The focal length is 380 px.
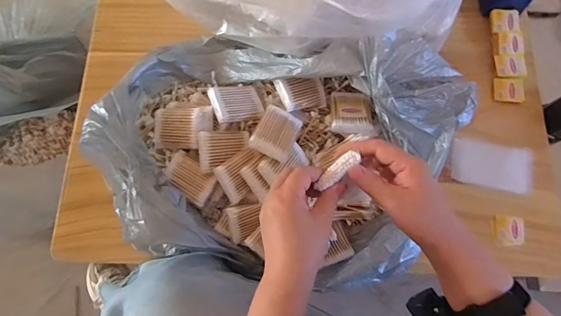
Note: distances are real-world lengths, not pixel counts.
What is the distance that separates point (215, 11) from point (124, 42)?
0.25 meters

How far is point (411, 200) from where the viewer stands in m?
0.38

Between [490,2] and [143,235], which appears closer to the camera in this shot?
[143,235]

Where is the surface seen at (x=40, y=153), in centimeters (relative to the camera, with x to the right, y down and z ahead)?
(-57.8, -1.0, 92.5)

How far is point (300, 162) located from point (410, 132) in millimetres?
157

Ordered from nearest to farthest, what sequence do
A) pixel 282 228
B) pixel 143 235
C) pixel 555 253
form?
pixel 282 228
pixel 143 235
pixel 555 253

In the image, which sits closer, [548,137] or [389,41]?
[389,41]

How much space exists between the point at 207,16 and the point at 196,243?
0.30m

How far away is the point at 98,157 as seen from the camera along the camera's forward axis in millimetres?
499

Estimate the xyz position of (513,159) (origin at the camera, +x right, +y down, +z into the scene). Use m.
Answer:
(0.368, 0.002, 0.607)

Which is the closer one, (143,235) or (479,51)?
(143,235)

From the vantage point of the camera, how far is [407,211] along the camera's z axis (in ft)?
1.25

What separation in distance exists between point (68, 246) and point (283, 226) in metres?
0.41

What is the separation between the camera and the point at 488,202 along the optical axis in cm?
61.0

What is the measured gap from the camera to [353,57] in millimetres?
506

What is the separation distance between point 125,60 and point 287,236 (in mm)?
488

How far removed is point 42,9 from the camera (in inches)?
45.77

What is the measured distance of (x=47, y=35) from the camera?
1.02 metres

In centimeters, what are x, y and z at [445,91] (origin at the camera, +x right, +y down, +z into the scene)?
(21.8, -8.8, 51.0)

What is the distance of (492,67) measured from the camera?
2.212 ft

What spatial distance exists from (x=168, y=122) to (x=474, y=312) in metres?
0.45

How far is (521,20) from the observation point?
70.3cm

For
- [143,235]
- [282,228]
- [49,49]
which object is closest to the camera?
[282,228]
